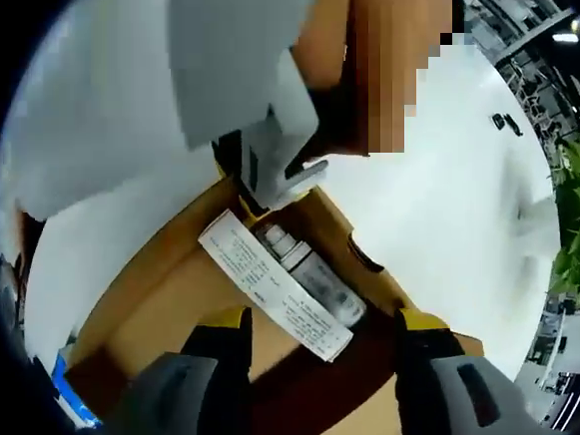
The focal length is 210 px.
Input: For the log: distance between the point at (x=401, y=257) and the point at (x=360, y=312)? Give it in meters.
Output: 0.089 meters
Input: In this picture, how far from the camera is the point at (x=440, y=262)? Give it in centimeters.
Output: 22.1 centimeters
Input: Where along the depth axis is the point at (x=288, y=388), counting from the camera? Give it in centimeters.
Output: 15.4 centimeters
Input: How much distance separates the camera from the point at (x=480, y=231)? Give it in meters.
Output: 0.244 meters
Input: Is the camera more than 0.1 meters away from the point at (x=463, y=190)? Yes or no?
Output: yes
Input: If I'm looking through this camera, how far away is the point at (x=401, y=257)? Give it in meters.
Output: 0.212 meters
